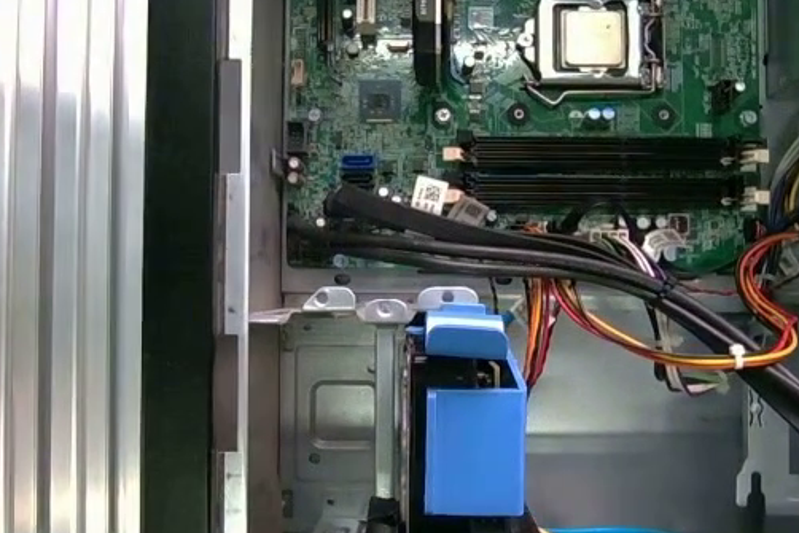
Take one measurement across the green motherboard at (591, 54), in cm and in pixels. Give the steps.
True size ≈ 24.5 cm
Endpoints: (290, 54), (758, 54)
Size in the image = 758 − 290 = 468 px
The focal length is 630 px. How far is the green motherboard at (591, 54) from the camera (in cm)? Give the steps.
Depth = focal length × true size ÷ size in the image = 630 × 24.5 ÷ 468 = 33.0 cm
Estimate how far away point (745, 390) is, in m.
0.28
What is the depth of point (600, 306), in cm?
34.0
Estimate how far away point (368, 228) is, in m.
0.30
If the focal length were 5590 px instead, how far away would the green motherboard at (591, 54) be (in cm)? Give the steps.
Depth = focal length × true size ÷ size in the image = 5590 × 24.5 ÷ 468 = 292.6 cm
